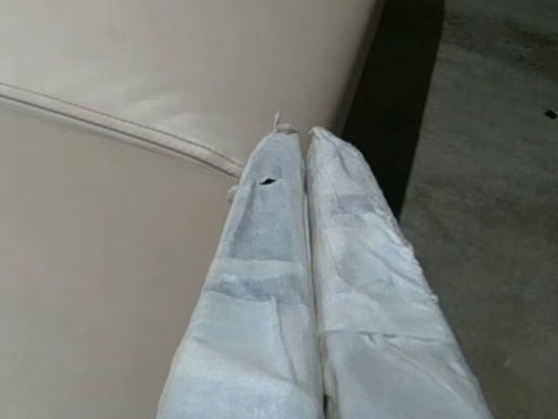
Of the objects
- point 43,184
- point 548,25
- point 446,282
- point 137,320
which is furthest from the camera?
point 548,25

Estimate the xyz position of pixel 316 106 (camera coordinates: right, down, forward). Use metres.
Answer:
(0.022, -0.064, 0.432)

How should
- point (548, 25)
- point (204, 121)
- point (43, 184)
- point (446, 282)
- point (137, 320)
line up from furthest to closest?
point (548, 25) → point (446, 282) → point (204, 121) → point (43, 184) → point (137, 320)

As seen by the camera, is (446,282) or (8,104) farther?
(446,282)

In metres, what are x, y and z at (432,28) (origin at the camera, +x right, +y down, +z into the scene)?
(0.260, -0.309, 1.187)

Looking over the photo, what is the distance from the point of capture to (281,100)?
423 mm

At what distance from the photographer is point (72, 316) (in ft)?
1.039

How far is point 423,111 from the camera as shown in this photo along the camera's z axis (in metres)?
1.057

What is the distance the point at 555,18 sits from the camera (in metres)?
1.241

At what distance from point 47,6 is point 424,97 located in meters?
0.741

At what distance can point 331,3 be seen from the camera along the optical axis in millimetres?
485

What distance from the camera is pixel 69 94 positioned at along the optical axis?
39.9cm

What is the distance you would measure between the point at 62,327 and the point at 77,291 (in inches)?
0.77

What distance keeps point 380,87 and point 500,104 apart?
0.188 meters

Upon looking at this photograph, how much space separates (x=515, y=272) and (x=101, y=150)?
0.662 meters

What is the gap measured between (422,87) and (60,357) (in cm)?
88.7

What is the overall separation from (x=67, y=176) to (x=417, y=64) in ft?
2.812

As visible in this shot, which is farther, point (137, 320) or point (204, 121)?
point (204, 121)

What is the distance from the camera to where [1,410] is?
286 millimetres

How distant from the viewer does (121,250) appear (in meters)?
0.343

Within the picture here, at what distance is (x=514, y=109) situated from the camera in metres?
1.085

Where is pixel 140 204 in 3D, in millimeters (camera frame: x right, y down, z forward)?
(-74, -3, 361)

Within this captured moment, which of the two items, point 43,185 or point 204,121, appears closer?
point 43,185
